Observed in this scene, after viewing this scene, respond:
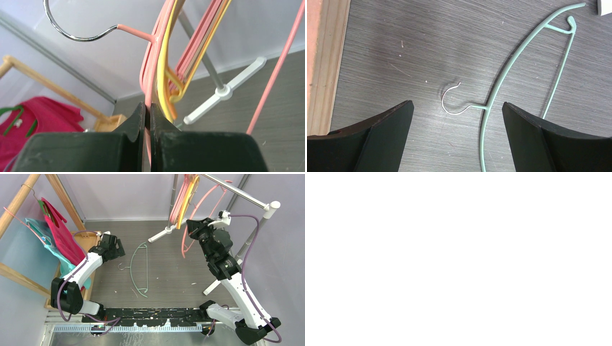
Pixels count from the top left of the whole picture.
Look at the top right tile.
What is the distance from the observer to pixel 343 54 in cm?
22.3

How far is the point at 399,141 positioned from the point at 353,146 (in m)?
0.054

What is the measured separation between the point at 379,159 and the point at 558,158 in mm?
92

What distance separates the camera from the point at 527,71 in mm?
272

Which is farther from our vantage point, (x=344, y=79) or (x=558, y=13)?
(x=558, y=13)

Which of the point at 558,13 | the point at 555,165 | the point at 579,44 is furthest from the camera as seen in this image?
the point at 579,44

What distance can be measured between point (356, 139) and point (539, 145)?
89 mm

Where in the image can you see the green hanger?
[506,70]

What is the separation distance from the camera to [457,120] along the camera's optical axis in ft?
0.893

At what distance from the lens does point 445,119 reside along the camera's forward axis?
10.57 inches

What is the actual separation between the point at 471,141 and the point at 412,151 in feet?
0.349

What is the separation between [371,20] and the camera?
21.9 centimetres

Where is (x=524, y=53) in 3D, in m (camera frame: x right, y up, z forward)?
(0.111, 0.058, 0.264)

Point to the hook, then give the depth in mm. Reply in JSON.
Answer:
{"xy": [443, 101], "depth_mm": 261}

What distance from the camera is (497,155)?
0.988 feet

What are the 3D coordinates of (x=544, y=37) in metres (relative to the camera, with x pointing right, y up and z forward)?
(0.145, 0.084, 0.263)

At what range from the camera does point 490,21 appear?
0.244 m

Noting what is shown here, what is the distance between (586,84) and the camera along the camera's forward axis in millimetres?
296

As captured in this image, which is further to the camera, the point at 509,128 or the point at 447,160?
the point at 447,160
